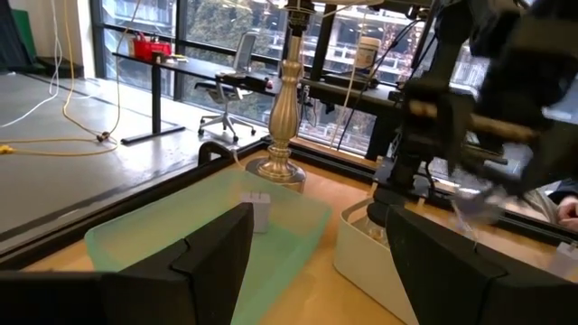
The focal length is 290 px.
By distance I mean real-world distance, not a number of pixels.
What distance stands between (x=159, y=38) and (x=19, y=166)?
2440mm

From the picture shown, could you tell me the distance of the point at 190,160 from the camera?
2.623 meters

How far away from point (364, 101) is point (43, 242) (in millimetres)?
993

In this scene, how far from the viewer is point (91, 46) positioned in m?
4.146

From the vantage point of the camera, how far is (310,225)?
456mm

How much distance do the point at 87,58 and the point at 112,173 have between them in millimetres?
3007

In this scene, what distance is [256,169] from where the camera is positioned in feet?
1.903

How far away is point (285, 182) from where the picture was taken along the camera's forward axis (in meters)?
0.557

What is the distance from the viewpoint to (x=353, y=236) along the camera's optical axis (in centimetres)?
36.6

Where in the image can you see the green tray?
(284, 251)

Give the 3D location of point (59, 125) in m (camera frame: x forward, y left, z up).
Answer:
(2.740, 2.204, 0.375)

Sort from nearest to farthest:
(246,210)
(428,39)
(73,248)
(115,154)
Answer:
(246,210) → (73,248) → (428,39) → (115,154)

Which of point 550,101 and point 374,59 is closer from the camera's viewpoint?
point 550,101

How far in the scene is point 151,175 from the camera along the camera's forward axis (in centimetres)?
224.2

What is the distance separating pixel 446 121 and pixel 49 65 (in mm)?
5260

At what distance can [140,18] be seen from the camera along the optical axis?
12.667ft

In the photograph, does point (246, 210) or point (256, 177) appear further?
point (256, 177)

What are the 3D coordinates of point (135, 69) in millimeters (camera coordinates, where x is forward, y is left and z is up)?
(3903, 2096, 1286)
